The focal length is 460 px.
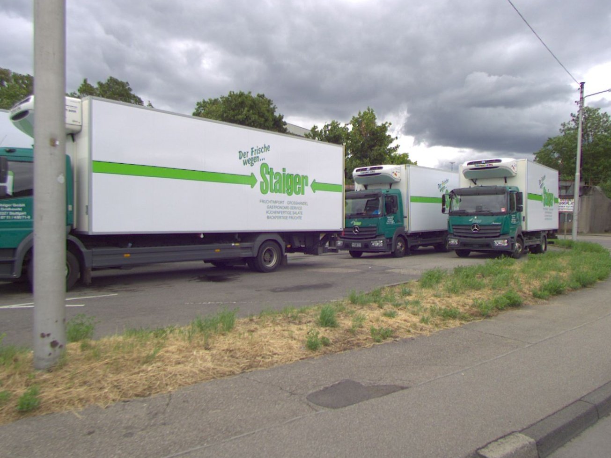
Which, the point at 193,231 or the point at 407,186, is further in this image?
the point at 407,186

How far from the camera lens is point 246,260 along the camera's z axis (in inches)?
505

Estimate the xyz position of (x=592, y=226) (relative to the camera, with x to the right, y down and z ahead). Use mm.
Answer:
(34151, -343, 55003)

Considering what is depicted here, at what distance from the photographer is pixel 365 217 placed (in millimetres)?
17154

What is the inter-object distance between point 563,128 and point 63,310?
73509 mm

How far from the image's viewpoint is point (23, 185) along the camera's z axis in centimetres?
1022

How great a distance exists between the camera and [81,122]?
9.23 metres

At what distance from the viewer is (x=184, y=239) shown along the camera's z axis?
11474 mm

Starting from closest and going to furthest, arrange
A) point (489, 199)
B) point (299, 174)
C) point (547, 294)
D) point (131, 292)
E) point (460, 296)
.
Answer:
1. point (460, 296)
2. point (547, 294)
3. point (131, 292)
4. point (299, 174)
5. point (489, 199)

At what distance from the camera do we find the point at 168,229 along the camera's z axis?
10.2 meters

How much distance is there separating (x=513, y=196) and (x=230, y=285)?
11.9 m

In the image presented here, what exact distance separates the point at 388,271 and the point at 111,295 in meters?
6.81

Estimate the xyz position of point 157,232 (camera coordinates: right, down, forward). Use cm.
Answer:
(-321, 7, 1006)

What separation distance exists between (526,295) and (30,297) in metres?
8.56

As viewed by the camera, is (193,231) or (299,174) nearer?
(193,231)

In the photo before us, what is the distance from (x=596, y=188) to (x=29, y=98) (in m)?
61.0

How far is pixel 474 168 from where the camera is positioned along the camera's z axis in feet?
57.1

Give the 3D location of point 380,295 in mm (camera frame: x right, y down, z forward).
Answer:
(1278, 1083, 7871)

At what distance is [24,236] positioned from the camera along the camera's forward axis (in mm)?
8355

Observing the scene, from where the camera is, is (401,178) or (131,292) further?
(401,178)

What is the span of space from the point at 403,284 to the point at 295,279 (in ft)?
8.64

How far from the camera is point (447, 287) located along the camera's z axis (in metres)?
8.06

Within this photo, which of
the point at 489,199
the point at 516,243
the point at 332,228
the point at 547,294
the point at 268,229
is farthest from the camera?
the point at 489,199
